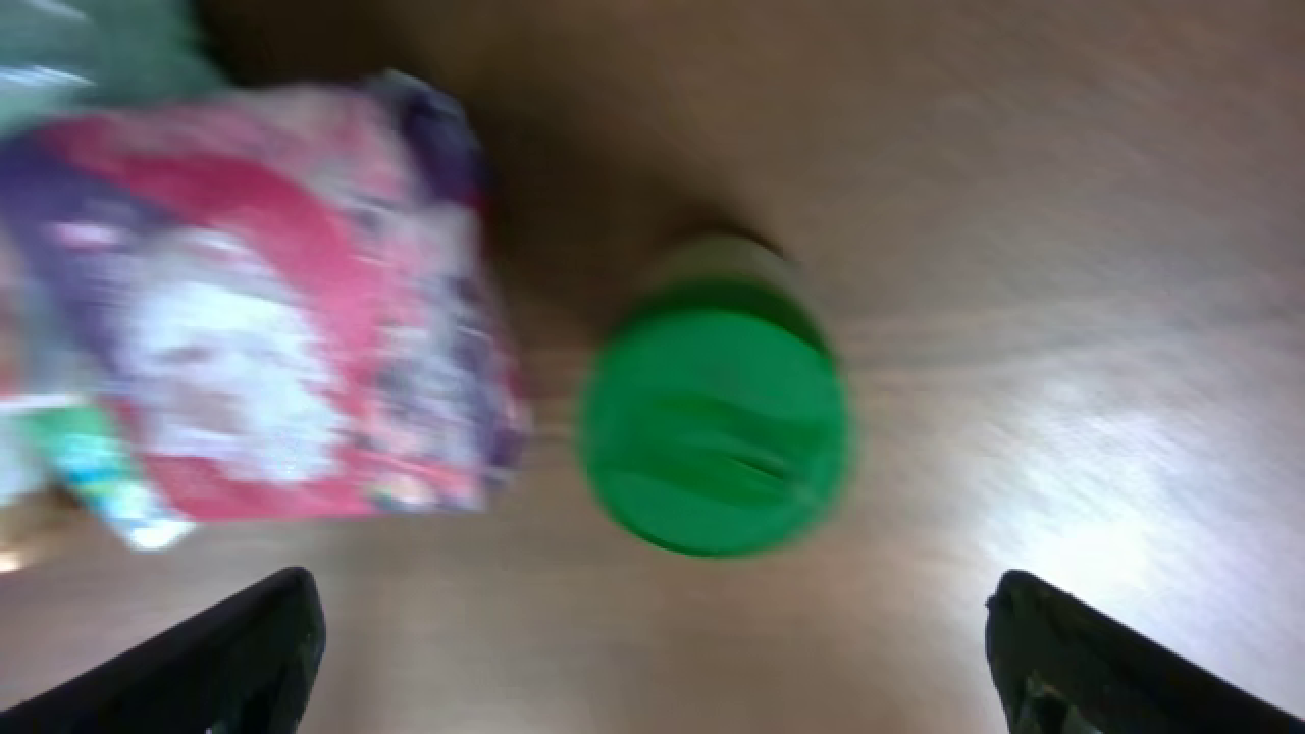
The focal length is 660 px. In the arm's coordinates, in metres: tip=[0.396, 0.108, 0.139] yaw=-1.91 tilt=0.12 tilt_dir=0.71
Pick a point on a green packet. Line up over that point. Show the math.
Green packet: at (70, 435)
Spot straight below the gripper: (676, 417)
Gap right in the image ≈ -0.231 m
Gap up in the image ≈ -0.046 m
Image right, in the arm's axes = (cos(yaw), sin(yaw)) = (cos(-1.91), sin(-1.91)) = (-0.333, -0.943)
Image up, in the arm's axes = (-sin(yaw), cos(yaw)) = (0.943, -0.333)
Move = gap right × image right + gap up × image up = -0.231 × (-0.333, -0.943) + (-0.046) × (0.943, -0.333) = (0.034, 0.233) m
Target = tip + move = (0.396, 0.108) + (0.034, 0.233) = (0.430, 0.341) m
Length of the move = √(0.034² + 0.233²) = 0.235 m
Already lined up (within 0.02 m)? 0.235 ≥ 0.02, so no
